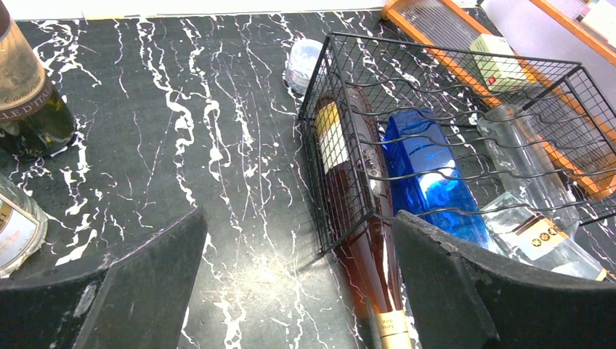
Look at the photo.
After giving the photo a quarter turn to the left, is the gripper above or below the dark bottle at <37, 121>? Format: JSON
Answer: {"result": "above"}
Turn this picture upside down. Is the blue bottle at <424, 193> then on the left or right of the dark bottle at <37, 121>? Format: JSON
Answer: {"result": "left"}
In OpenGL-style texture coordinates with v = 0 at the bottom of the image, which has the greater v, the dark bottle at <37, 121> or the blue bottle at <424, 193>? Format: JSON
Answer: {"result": "the dark bottle"}
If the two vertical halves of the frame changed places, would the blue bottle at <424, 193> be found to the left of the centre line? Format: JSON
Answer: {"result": "yes"}
